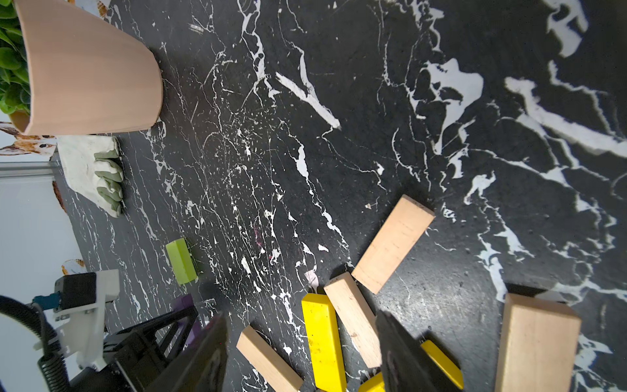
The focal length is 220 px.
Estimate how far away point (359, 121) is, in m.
0.178
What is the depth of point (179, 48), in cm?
27.1
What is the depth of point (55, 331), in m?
0.197
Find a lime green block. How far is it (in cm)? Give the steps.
Location: (177, 249)
Edges: (174, 241), (188, 282)
Size in pixels = sqrt((188 - 174)^2 + (282 - 241)^2) = 43 px
Physical size ≈ 5.9 cm
Distance from the camera = focal length * physical size / size in pixels = 220 * 5.9 / 43 = 30.2 cm
